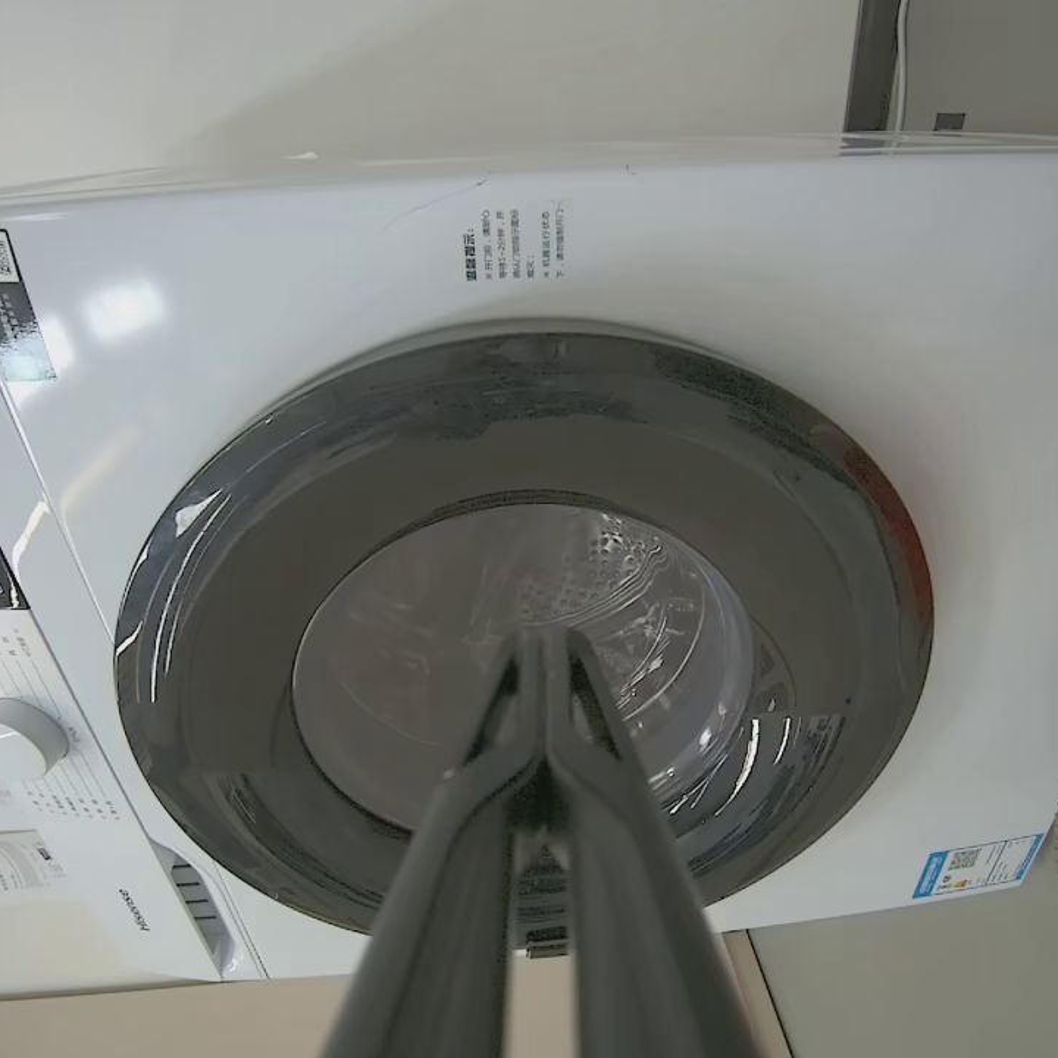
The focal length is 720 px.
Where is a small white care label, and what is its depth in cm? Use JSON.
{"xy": [972, 869], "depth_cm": 58.8}
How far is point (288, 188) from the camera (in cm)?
30.5
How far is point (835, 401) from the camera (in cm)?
36.0
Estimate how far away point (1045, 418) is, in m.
0.372
